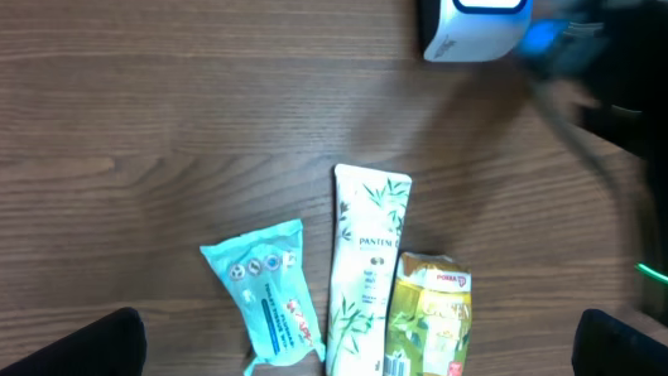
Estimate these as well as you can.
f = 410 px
What's the camera depth reading for the surface at (154, 329) in cm? Answer in a sentence. -> It's roughly 35.8 centimeters from the lens.
What's the camera depth reading for the surface at (38, 11) in cm? Answer in a sentence. -> It's roughly 35.3 centimeters from the lens.
What's the camera depth reading for the surface at (466, 172) in cm? Answer in a sentence. -> It's roughly 41.0 centimeters from the lens.
